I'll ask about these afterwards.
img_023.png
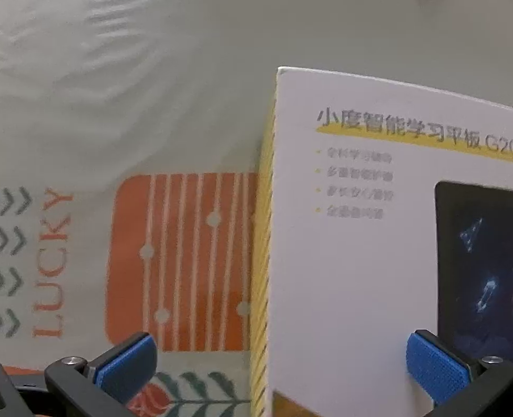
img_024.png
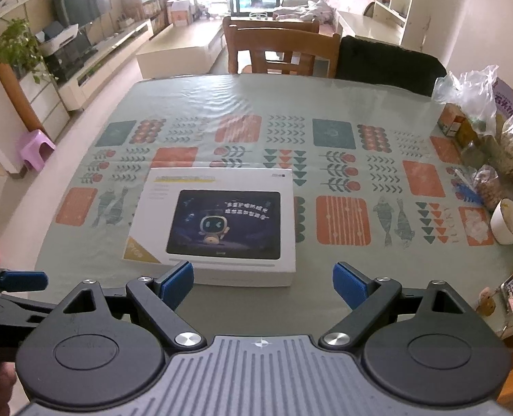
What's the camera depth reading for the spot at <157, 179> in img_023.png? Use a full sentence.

The spot at <157, 179> in img_023.png lies at roughly 22.7 cm from the camera.

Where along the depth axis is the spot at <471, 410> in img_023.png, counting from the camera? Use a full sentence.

Along the camera's viewing axis, the spot at <471, 410> in img_023.png is 6.5 cm out.

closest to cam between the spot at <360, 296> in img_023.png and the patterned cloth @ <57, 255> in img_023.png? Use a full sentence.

Comparing the spot at <360, 296> in img_023.png and the patterned cloth @ <57, 255> in img_023.png, the smaller distance from the camera belongs to the spot at <360, 296> in img_023.png.

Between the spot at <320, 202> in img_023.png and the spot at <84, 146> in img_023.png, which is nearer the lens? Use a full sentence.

Out of the spot at <84, 146> in img_023.png and the spot at <320, 202> in img_023.png, closest to the camera is the spot at <320, 202> in img_023.png.

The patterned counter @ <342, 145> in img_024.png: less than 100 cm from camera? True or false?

true

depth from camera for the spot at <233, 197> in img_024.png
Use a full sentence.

The camera is separated from the spot at <233, 197> in img_024.png by 38.7 cm.

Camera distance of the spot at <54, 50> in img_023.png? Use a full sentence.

The spot at <54, 50> in img_023.png sits 24.9 cm from the camera.

